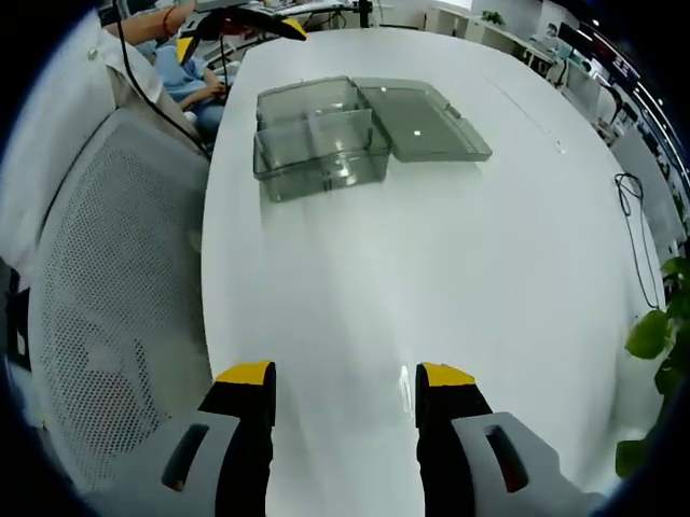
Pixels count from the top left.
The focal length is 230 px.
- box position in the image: (318, 145)
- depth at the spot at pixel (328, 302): 6.8 in
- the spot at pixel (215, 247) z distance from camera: 7.6 in
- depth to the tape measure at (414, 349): not visible
